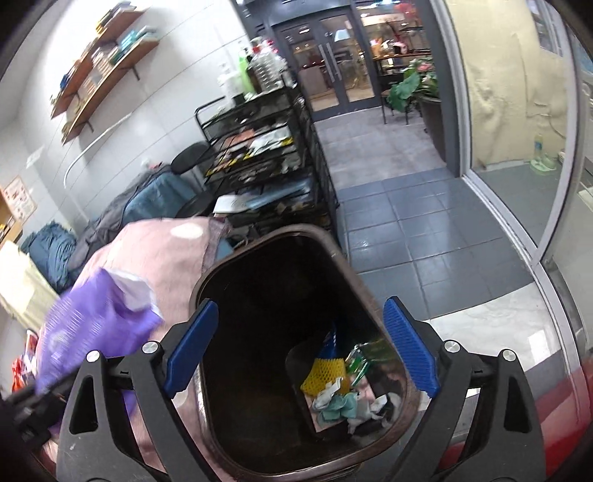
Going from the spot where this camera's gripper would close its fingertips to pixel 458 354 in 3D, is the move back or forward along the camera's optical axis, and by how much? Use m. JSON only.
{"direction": "back", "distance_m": 0.070}

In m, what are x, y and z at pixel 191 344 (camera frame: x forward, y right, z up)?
(0.076, -0.044, -0.041)

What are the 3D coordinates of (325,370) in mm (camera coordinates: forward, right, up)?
(401, 50, -260)

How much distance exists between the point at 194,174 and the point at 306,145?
87.8 centimetres

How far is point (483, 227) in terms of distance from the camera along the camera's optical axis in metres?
0.90

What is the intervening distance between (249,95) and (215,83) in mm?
523

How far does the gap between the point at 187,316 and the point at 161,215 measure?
1006 mm

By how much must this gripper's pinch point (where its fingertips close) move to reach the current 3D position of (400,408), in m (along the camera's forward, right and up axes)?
(-0.004, 0.075, -0.092)

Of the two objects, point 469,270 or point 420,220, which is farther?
point 420,220

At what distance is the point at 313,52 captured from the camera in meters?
3.01

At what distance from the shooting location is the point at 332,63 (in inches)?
122.70

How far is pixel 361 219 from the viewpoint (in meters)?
1.30

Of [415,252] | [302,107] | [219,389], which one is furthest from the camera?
[415,252]

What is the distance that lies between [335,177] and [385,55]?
2874 millimetres

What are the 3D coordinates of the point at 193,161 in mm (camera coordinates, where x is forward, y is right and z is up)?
(1169, -626, 453)

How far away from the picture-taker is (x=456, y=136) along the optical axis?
104.8 cm

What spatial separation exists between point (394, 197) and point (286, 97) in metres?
0.98

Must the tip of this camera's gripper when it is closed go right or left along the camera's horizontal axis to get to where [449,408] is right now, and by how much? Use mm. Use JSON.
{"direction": "right", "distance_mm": 40}

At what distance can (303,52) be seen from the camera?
3.02m

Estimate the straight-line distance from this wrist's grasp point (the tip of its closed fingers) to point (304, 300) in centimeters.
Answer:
28.3

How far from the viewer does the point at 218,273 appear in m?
0.32

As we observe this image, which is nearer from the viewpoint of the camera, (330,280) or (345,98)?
(330,280)

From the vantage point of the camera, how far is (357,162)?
206.2 cm

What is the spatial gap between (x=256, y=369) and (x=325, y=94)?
432.5 cm

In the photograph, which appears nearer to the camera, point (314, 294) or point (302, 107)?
point (314, 294)

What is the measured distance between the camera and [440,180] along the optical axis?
4.262ft

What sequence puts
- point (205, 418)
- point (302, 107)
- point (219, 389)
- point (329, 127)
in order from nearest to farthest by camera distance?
point (205, 418), point (219, 389), point (302, 107), point (329, 127)
